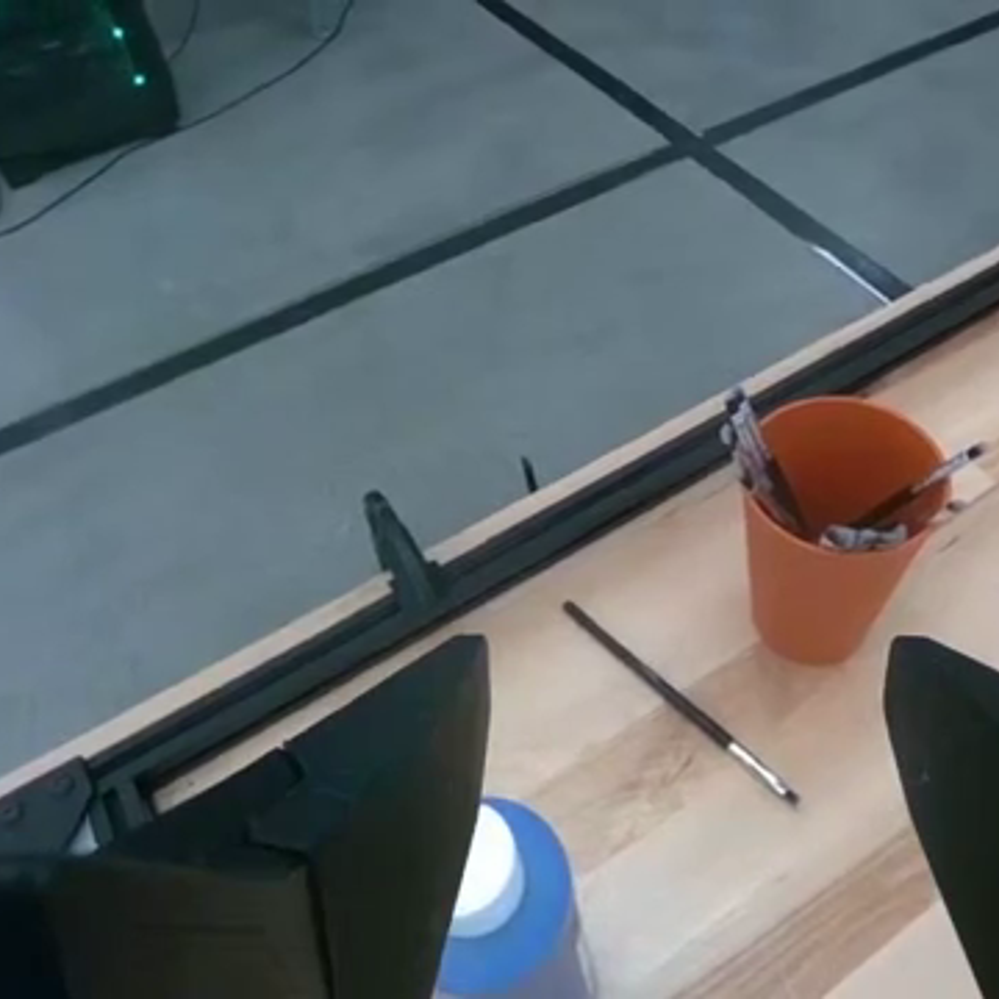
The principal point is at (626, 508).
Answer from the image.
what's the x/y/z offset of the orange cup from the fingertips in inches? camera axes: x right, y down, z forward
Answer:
3.4, -1.8, 10.8
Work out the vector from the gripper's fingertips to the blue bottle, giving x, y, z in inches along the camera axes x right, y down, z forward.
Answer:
-1.5, 3.7, 4.4
